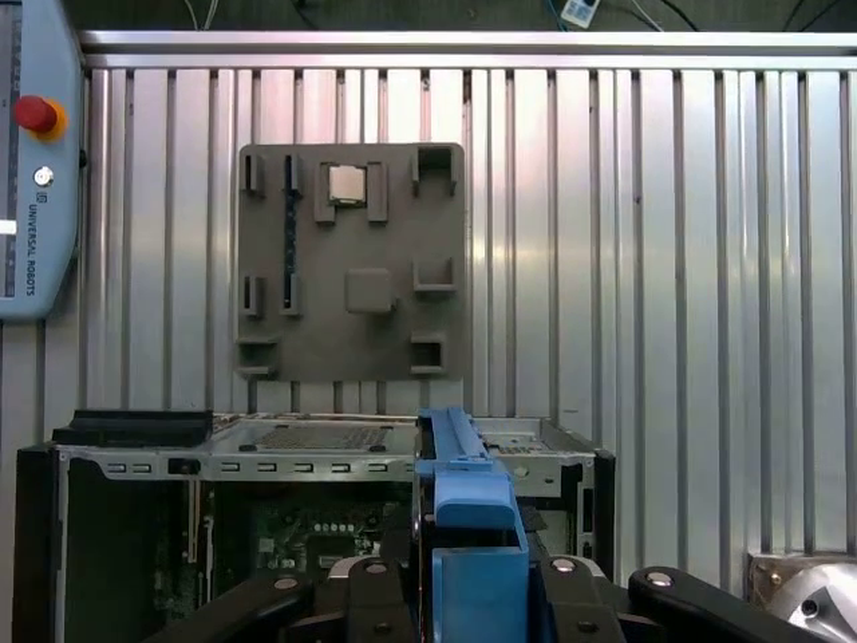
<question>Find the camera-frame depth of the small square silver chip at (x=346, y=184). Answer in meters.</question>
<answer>0.479 m</answer>
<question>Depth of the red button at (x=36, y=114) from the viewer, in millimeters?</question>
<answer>444 mm</answer>
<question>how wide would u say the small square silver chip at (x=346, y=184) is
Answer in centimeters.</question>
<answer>3.1 cm</answer>
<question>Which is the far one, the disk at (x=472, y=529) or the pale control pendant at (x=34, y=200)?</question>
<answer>the pale control pendant</answer>
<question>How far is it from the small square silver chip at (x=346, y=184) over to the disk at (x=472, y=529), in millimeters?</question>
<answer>404 mm</answer>
